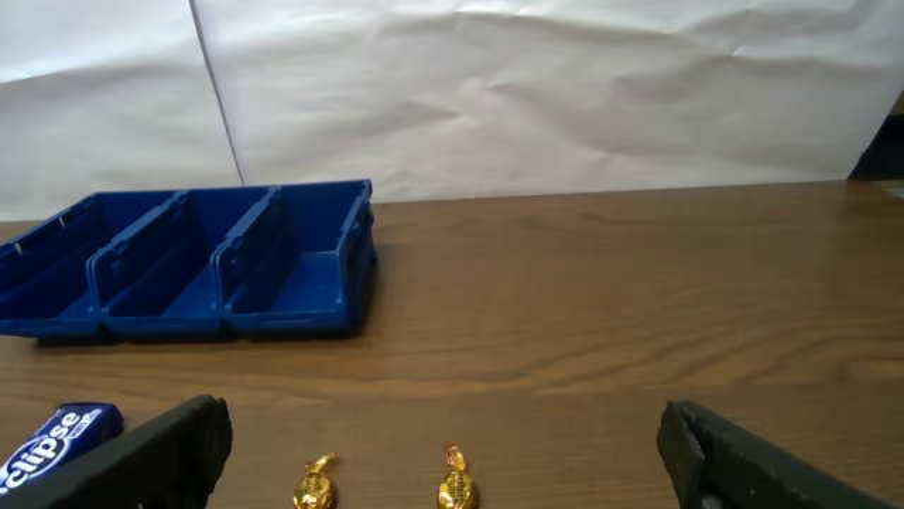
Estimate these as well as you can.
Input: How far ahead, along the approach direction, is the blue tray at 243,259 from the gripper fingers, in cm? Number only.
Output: 26.1
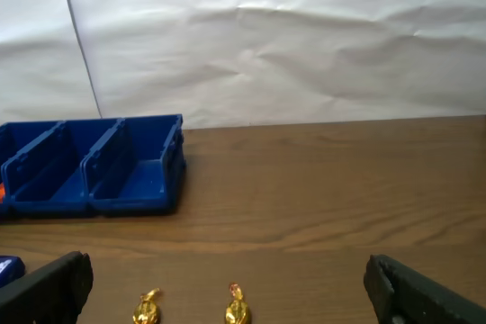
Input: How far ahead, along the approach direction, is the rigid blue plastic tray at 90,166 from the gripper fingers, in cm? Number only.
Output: 23.8
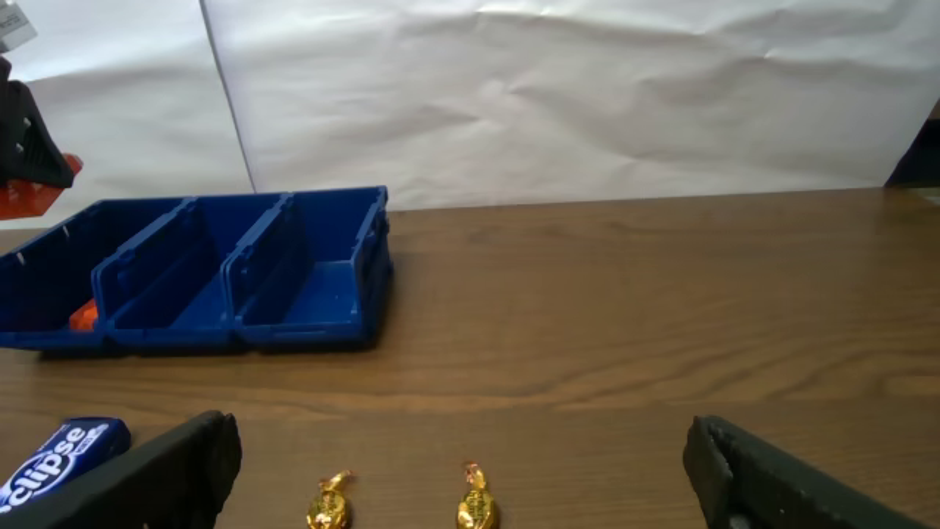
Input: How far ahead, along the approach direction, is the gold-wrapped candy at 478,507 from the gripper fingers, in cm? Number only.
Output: 8.8
